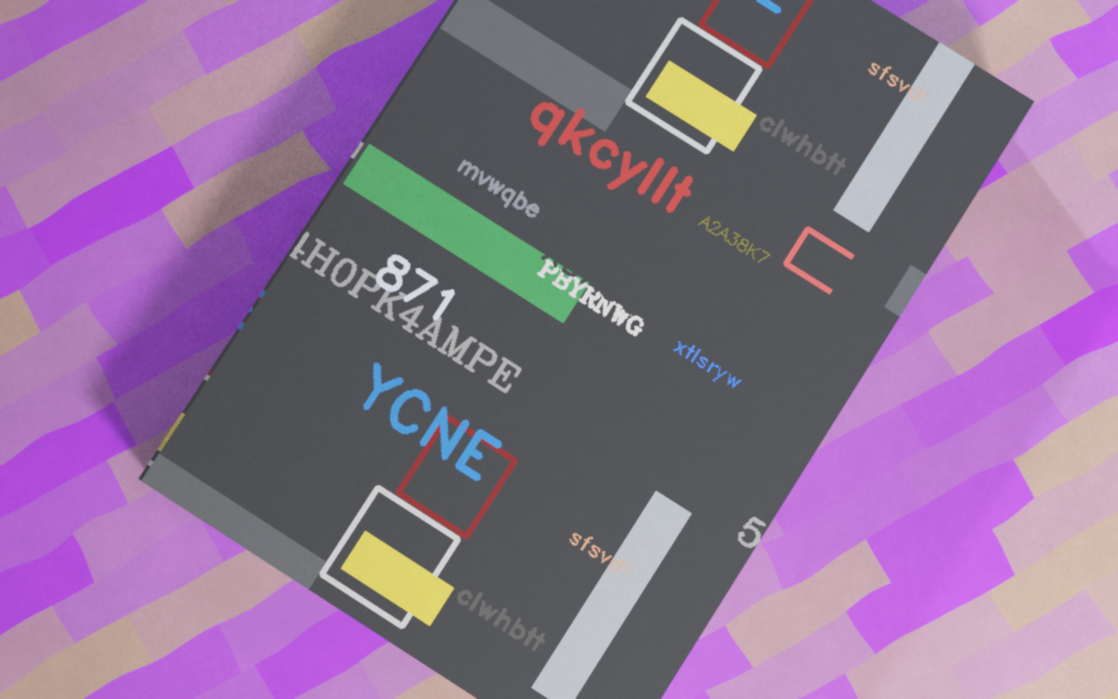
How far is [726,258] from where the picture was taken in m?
0.47

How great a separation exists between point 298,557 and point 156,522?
0.04m

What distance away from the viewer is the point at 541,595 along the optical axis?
1.502 feet

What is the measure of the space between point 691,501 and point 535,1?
0.12 metres

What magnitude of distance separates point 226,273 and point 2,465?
0.218ft

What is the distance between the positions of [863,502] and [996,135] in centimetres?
8.7

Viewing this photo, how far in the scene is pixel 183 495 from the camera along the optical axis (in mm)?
460

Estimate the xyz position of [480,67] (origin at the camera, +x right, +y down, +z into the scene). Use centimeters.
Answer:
(-1.7, -6.2, 47.1)

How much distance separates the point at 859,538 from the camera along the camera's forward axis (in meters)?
0.48

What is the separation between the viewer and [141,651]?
0.48m

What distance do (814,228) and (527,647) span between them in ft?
0.36

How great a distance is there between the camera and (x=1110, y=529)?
48.1 cm

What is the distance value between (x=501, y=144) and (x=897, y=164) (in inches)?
3.44

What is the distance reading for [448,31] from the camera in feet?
1.55

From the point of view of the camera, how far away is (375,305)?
46.5 centimetres

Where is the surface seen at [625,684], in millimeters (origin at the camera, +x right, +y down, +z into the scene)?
(14, 72, 456)

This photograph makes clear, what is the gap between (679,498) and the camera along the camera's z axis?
0.46 metres

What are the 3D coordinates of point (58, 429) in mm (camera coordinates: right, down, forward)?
(-114, 18, 482)
